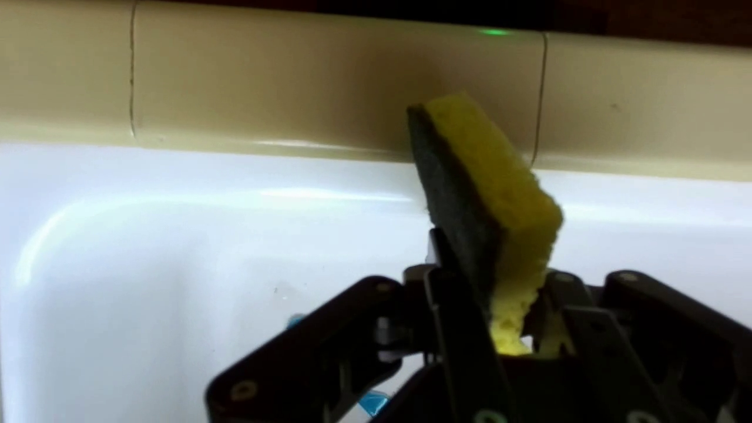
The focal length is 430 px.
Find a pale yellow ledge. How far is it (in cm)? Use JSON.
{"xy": [646, 109], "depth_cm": 17.1}
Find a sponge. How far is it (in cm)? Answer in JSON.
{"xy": [494, 213], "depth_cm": 9.6}
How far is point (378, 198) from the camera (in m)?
0.209
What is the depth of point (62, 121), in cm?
16.0
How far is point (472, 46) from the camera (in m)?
0.164
